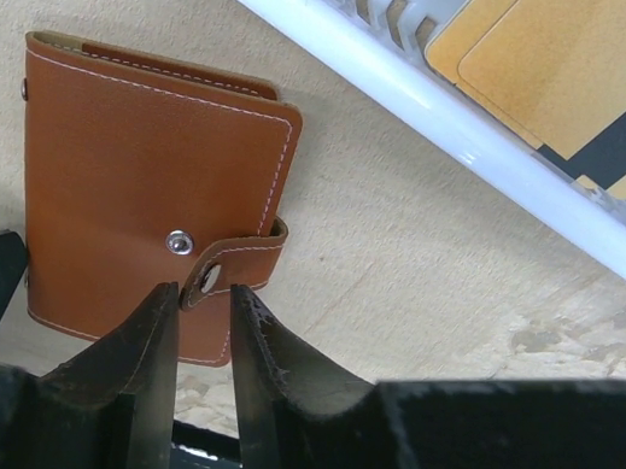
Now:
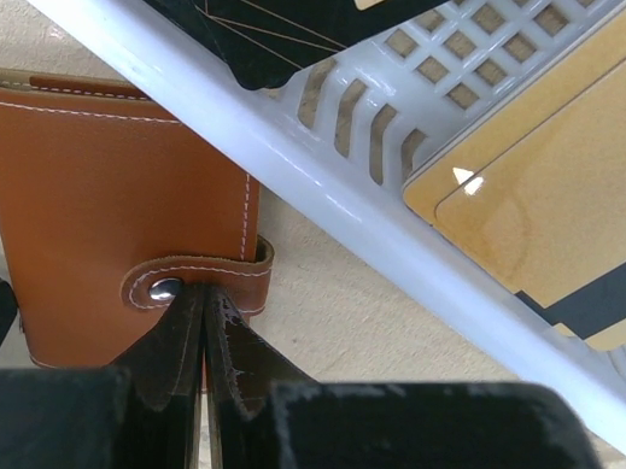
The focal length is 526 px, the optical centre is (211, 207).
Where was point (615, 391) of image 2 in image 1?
out of view
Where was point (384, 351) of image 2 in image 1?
[409, 259]
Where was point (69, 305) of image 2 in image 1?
[101, 236]
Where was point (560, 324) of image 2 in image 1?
[582, 177]
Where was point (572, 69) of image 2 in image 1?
out of view
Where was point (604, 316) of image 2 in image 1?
[625, 160]
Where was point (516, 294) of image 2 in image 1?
[539, 149]
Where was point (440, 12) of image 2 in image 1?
out of view
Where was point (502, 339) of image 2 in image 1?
[531, 186]
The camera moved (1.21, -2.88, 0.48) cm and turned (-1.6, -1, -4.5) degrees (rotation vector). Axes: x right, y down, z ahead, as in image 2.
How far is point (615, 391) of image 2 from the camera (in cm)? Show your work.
Match in image 1: out of view, so can't triangulate
Depth ≈ 11.2 cm
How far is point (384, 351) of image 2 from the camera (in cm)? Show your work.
Match in image 1: (409, 259)
Lens distortion: small
Corrected for the turn = (409, 259) rotated by (1.6, 1, 4.5) degrees = (415, 260)
Shift in y = 260 − 351 = -91 px
Pixels from centre = 260 − 207 = 53 px
Depth = (focal length × move down − pixels from centre × move ahead) / shift = (526 × (-2.88) − 53 × 0.48) / (-91) = (-1514.88 − 25.44) / (-91) = -1540.32 / (-91) = 16.9 cm
